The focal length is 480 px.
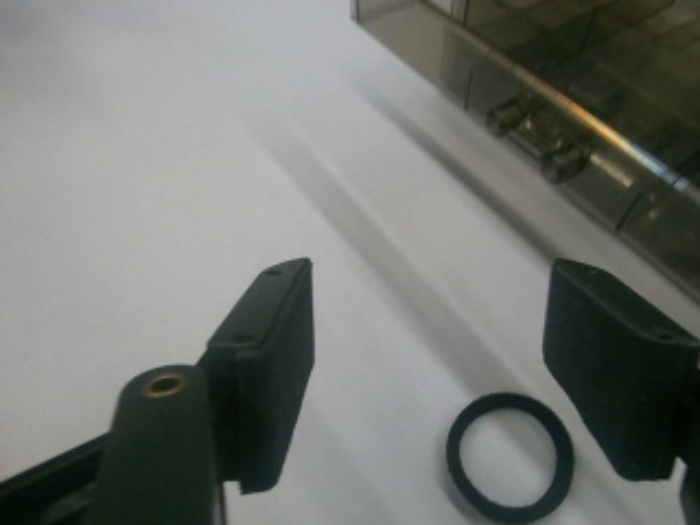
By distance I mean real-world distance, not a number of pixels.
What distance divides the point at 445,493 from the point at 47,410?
5.89 inches

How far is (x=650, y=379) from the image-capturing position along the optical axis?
67mm

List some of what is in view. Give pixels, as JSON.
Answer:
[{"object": "black ring", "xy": [508, 458]}]

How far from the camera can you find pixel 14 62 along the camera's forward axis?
311 millimetres

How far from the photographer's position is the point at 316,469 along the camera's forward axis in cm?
17.0

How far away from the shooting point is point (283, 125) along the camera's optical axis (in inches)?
10.84

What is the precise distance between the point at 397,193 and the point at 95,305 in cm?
14.7

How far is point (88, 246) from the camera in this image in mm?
227

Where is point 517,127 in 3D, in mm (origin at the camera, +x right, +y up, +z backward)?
(53, 43, -148)

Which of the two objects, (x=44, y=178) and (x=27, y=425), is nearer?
(x=27, y=425)

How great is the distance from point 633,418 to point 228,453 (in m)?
0.06

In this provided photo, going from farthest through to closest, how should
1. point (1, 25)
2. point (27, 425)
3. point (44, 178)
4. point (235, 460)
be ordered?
point (1, 25) → point (44, 178) → point (27, 425) → point (235, 460)

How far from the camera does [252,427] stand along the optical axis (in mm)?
71

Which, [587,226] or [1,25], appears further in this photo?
[1,25]

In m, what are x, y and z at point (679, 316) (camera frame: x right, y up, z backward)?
(0.145, -0.024, -0.200)

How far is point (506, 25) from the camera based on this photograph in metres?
0.22

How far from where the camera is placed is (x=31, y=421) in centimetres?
18.1

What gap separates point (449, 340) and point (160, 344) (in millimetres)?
118
